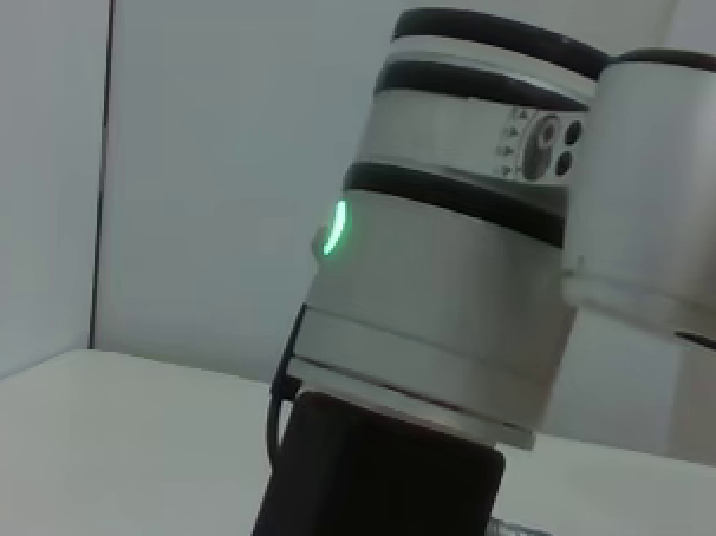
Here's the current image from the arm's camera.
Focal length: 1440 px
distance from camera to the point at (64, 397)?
I'd estimate 85 cm.
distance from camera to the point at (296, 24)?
I'd estimate 89 cm.
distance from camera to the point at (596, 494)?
I'd estimate 79 cm.
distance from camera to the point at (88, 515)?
I'd estimate 67 cm.
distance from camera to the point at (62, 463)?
I'd estimate 74 cm.
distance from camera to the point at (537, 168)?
I'd estimate 30 cm.
